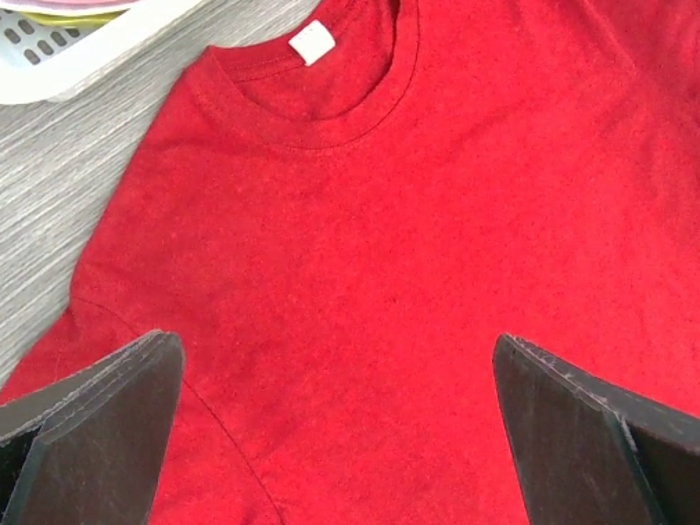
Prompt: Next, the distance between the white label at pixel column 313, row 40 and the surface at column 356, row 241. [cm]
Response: 14.0 cm

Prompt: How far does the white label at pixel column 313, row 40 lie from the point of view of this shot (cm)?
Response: 37.3 cm

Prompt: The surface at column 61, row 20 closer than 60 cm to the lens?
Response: yes

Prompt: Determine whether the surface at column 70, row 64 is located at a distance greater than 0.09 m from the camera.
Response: yes

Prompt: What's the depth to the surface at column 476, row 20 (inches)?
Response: 16.5 in

